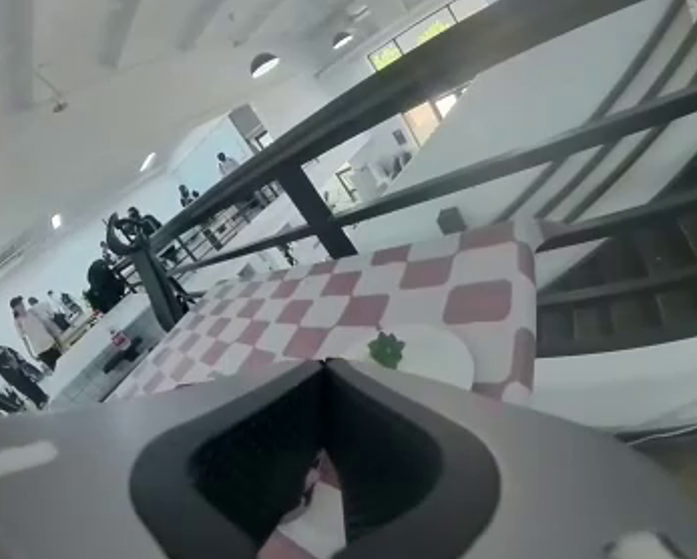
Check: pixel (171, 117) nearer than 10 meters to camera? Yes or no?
Yes
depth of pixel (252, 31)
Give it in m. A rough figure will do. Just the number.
4.6
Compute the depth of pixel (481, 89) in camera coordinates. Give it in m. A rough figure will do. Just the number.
1.6
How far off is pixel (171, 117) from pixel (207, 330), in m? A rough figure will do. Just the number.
5.3
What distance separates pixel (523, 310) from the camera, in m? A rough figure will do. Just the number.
0.3
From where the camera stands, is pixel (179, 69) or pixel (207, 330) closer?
pixel (207, 330)
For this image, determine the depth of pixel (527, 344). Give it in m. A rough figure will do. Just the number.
0.3
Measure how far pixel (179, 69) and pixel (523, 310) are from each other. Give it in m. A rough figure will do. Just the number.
6.3
